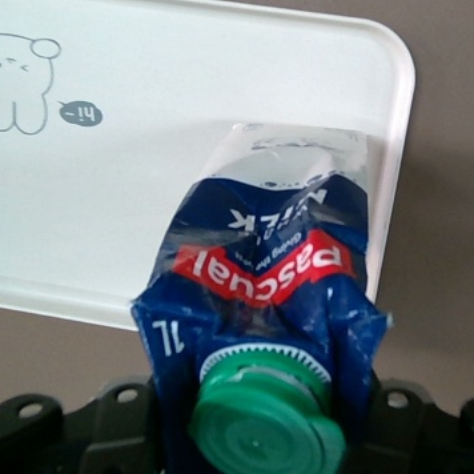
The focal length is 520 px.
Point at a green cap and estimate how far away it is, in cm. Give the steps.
Location: (260, 426)
Opposite edges: (192, 417), (326, 417)
Span in the image = 326 − 192 = 134 px
True span ≈ 2.8 cm
Depth = focal length × true span ÷ span in the image = 520 × 2.8 ÷ 134 = 10.9 cm
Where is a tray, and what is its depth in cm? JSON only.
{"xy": [73, 103], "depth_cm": 32.8}
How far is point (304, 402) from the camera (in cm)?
10.4
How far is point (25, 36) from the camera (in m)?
0.32
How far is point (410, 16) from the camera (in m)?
0.30
